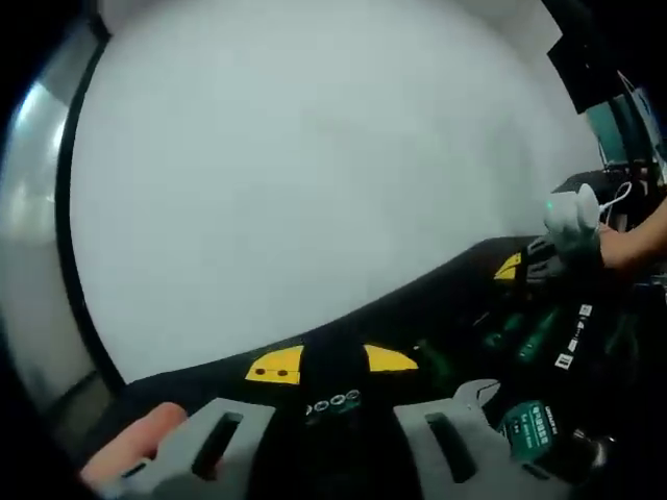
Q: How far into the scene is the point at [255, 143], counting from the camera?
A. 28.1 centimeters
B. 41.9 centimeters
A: B
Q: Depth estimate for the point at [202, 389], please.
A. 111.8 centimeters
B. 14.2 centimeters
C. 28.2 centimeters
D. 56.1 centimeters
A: C
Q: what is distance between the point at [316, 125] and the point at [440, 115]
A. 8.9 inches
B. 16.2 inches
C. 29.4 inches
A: B
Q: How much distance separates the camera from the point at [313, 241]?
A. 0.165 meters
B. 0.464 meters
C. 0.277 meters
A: B
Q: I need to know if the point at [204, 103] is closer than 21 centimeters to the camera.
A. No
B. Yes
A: A
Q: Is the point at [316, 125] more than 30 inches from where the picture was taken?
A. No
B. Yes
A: A
